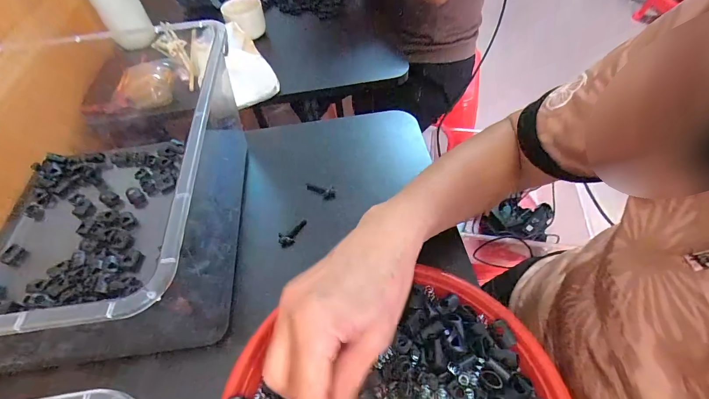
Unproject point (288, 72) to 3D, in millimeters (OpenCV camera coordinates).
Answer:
(-142, -272, 724)

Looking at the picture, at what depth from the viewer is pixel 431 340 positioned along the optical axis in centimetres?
26.3

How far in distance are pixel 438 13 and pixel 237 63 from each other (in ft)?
1.394

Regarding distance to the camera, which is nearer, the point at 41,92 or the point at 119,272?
the point at 119,272

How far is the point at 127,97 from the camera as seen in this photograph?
47.5 cm

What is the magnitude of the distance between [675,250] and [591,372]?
0.122 meters

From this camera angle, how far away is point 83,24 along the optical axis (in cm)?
61.8

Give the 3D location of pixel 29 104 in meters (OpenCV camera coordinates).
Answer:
(-0.513, -0.150, 0.536)

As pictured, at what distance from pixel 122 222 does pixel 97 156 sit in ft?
0.400

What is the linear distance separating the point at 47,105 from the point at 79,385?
0.507 meters

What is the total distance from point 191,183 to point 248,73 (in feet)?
1.215

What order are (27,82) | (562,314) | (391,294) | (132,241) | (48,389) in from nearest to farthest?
(391,294) < (48,389) < (562,314) < (132,241) < (27,82)

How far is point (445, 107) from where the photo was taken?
906 mm

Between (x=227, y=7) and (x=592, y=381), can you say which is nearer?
(x=592, y=381)

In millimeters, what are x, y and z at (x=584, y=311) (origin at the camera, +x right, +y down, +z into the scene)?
(202, 98, 299)

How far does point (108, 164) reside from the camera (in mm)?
430

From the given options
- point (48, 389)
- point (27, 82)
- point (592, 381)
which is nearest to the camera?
point (48, 389)

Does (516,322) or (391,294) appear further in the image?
(516,322)

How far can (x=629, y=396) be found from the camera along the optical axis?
0.237 metres

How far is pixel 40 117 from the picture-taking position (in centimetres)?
54.9

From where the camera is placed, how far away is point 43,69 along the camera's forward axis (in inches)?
20.61

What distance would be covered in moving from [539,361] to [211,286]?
0.894 ft

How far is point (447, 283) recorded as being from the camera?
0.947 ft
